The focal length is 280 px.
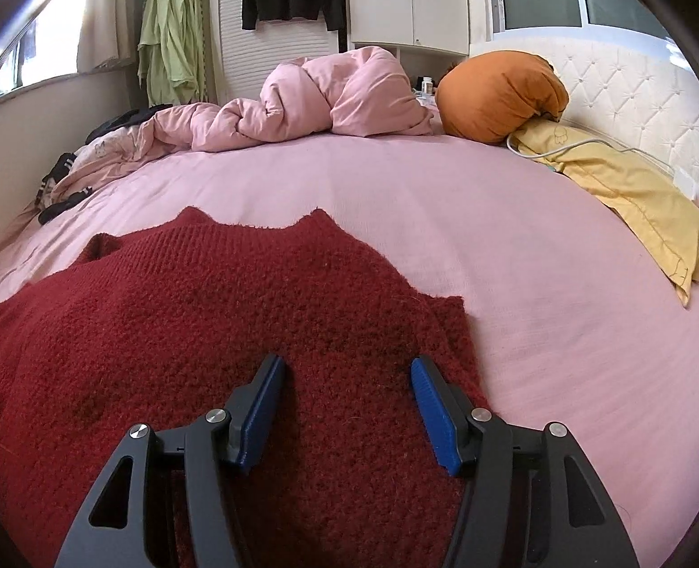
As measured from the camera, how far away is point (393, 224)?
22.8 cm

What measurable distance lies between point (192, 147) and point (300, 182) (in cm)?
53.8

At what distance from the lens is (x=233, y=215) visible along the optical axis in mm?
265

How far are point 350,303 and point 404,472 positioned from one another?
7.7cm

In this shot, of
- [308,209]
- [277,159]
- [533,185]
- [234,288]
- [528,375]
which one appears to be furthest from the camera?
[277,159]

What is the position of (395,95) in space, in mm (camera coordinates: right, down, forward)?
(99, -404, 486)

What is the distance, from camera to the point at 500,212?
0.249 m

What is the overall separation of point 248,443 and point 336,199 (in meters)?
0.248

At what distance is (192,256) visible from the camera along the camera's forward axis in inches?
6.17

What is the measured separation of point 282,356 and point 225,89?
1.557 metres

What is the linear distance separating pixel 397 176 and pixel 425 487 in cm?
32.6

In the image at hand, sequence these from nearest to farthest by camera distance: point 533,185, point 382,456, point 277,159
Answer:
point 382,456
point 533,185
point 277,159

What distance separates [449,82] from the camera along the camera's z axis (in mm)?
536

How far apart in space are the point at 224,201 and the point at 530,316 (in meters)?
0.326

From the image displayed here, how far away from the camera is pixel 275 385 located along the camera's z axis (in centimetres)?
9.5

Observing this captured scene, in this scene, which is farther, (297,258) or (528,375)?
(297,258)

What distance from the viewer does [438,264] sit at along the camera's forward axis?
7.24 inches

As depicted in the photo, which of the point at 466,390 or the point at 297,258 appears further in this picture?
the point at 297,258

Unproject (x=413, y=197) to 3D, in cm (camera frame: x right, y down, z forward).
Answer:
(6.7, -9.1, 27.3)

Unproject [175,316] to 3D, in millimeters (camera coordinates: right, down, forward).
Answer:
(-91, 16, 123)

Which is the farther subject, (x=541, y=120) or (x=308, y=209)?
(x=541, y=120)

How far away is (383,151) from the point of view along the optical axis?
431 mm

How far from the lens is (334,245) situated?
159mm
